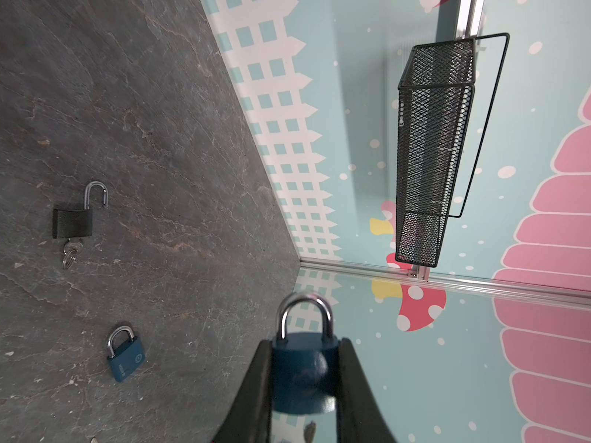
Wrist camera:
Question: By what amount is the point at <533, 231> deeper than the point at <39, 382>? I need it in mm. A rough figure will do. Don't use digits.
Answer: Three hundred forty-two millimetres

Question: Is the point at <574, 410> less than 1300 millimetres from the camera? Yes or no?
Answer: Yes

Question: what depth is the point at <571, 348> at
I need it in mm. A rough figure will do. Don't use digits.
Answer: Six hundred thirty millimetres

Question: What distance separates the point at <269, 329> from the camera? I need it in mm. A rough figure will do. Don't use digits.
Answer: Seven hundred thirty-nine millimetres

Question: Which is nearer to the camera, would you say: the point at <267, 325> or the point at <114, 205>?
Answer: The point at <114, 205>

